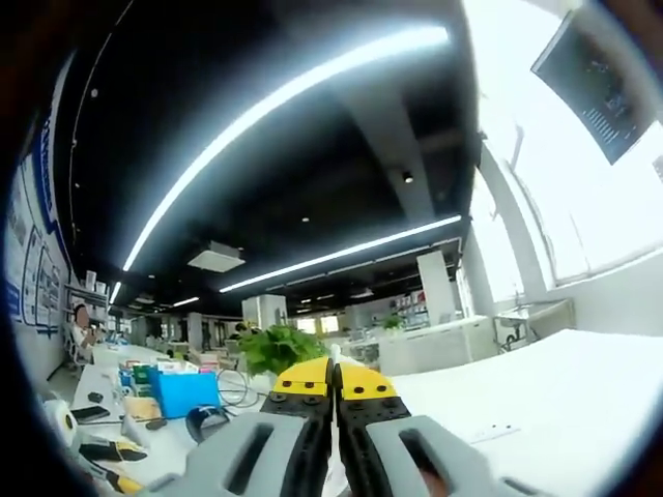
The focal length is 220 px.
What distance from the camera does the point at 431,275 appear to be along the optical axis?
4796mm

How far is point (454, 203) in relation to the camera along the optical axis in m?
3.381

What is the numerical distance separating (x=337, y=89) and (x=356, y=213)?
202.0 cm

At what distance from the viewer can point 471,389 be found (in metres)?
0.475

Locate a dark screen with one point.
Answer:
(601, 88)

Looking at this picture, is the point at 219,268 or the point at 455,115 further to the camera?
the point at 219,268

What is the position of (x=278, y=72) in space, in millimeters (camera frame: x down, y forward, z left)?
(-1510, 1280, 549)

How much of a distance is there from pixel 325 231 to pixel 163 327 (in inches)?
221.17

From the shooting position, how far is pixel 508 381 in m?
0.417

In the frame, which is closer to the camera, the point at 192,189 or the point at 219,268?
the point at 192,189

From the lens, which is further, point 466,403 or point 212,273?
point 212,273

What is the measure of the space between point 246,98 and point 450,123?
2108 mm

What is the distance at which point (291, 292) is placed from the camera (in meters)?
5.134

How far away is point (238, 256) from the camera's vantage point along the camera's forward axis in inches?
153.07

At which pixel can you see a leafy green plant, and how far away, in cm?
[278,350], 72.8 cm

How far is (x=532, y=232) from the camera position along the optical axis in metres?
1.417

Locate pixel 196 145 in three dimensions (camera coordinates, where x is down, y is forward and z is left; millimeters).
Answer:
(-1159, 1701, 1556)

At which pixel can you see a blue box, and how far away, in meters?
(184,393), 0.434 meters

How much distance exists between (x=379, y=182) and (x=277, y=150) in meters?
1.379

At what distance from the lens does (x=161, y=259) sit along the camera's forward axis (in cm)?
347.3
